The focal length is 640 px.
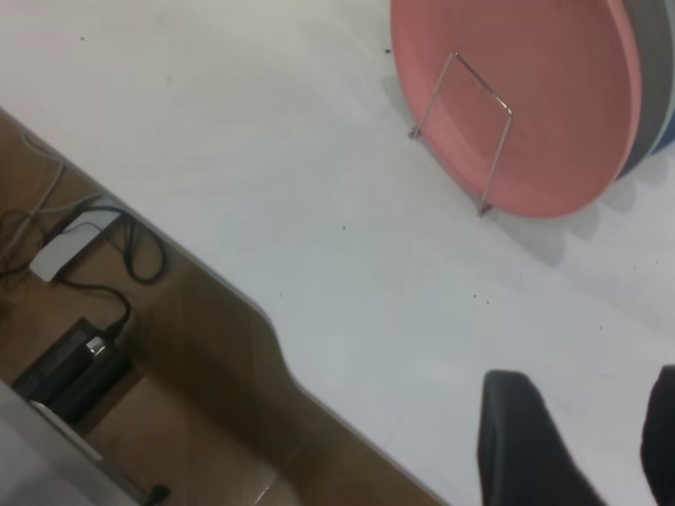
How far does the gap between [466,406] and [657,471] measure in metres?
0.298

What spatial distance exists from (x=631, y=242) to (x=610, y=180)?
5.01 inches

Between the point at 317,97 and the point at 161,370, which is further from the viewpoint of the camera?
the point at 161,370

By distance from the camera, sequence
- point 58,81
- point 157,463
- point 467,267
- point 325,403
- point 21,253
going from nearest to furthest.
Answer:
point 325,403
point 467,267
point 58,81
point 157,463
point 21,253

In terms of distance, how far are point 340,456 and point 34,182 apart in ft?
3.038

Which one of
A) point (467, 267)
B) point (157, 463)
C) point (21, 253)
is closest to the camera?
point (467, 267)

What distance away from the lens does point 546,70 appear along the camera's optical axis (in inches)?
14.85

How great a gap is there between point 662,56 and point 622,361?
199 millimetres

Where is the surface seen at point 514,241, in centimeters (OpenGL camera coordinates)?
(13.2, 1.2, -46.8)

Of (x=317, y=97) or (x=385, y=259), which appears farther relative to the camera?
(x=317, y=97)

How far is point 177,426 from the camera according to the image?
126.0 centimetres

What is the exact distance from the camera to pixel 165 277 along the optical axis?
138.9 centimetres

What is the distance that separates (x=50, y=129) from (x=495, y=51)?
0.333 meters

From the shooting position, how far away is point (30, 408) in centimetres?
72.9

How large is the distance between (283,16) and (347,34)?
58 mm

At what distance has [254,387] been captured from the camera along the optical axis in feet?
4.227

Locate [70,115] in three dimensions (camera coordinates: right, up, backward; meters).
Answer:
(-0.204, 0.112, -0.504)

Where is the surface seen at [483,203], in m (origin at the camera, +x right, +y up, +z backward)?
(0.112, 0.040, -0.475)

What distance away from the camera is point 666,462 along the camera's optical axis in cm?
12.1

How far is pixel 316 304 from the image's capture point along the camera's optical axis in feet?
1.452

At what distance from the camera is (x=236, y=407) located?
127.4 centimetres

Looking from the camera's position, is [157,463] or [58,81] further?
[157,463]

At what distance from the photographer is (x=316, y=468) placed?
4.020 feet
